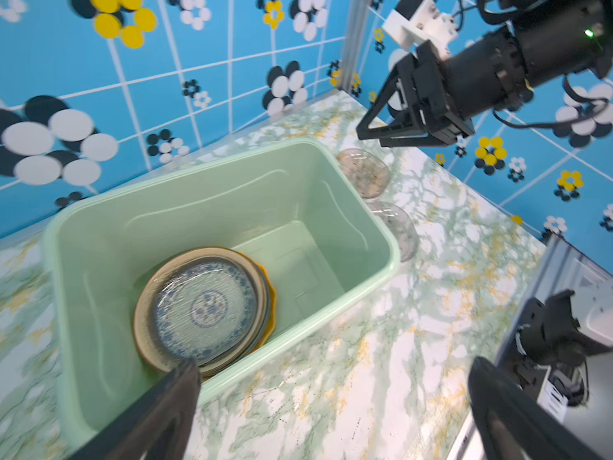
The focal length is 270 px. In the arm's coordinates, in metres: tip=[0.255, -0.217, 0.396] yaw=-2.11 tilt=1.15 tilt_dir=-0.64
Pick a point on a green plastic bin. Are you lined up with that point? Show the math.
Green plastic bin: pixel (270, 202)
Spot straight below the gripper: (270, 429)
Error right in the image ≈ -0.041 m
Error up in the image ≈ 0.306 m
Image right, in the arm's axes = (cos(yaw), sin(yaw)) = (cos(-2.11), sin(-2.11)) = (-0.513, -0.858)
Image up, in the arm's axes = (-sin(yaw), cos(yaw)) = (0.858, -0.513)
Move = error right × image right + error up × image up = -0.041 × (-0.513, -0.858) + 0.306 × (0.858, -0.513) = (0.284, -0.122) m
Target = tip + move = (0.255, -0.217) + (0.284, -0.122) = (0.539, -0.339) m
Length of the move = √(0.284² + (-0.122)²) = 0.309 m
Lined up (within 0.02 m)? 0.309 ≥ 0.02, so no
